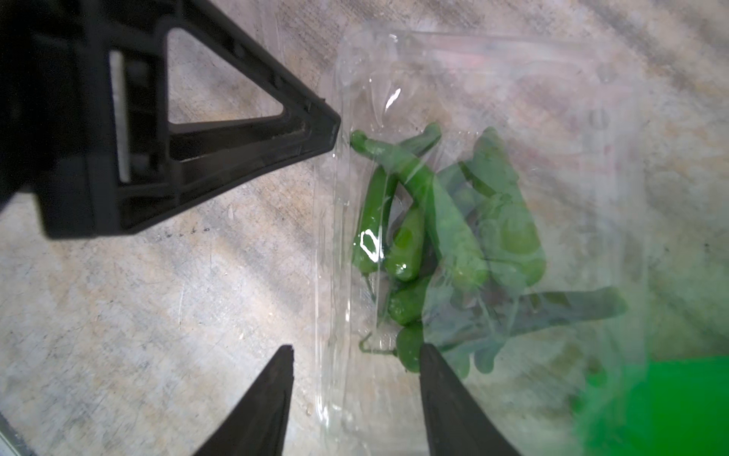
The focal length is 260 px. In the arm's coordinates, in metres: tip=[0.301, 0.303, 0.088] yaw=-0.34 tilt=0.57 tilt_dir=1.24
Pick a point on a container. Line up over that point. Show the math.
Container: pixel (550, 92)
Spot straight below the gripper: (358, 313)
Gap right in the image ~ 0.135 m
Gap up in the image ~ 0.144 m
Image right, in the arm's axes = (cos(yaw), sin(yaw)) = (cos(-0.34), sin(-0.34)) = (0.943, -0.333)
Image up, in the arm's axes = (-sin(yaw), cos(yaw)) = (0.333, 0.943)
Move = gap right * image right + gap up * image up = 0.135 * (0.943, -0.333) + 0.144 * (0.333, 0.943) = (0.175, 0.091) m
Target = tip + move = (0.301, 0.303) + (0.175, 0.091) = (0.476, 0.394) m
Distance to move = sqrt(0.175**2 + 0.091**2) = 0.197 m
Lined up to begin with (within 0.02 m)? 0.197 >= 0.02, so no
